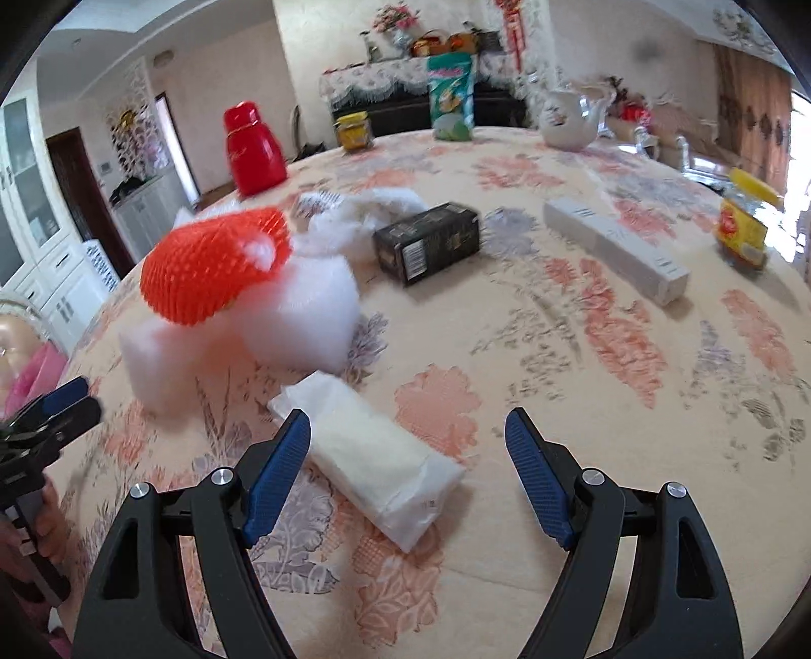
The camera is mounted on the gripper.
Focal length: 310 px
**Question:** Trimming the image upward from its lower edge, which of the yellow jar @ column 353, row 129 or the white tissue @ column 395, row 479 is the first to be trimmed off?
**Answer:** the white tissue

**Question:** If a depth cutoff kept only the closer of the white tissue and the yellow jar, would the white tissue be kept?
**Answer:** yes

